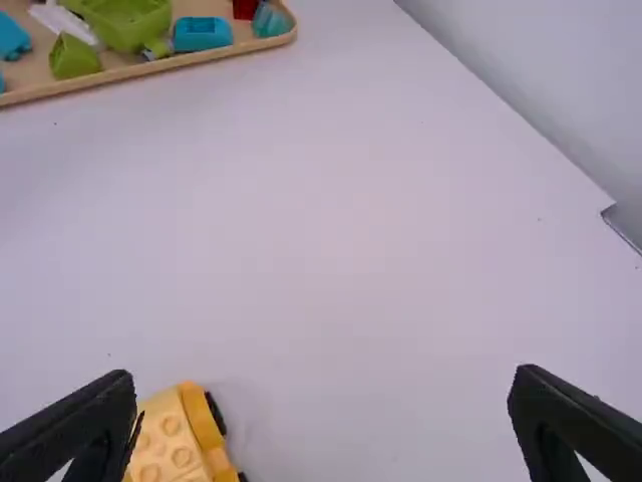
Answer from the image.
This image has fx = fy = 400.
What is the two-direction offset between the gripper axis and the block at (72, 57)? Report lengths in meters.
left: 0.232 meters and up: 0.072 meters
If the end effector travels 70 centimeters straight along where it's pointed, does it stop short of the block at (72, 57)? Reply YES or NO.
NO
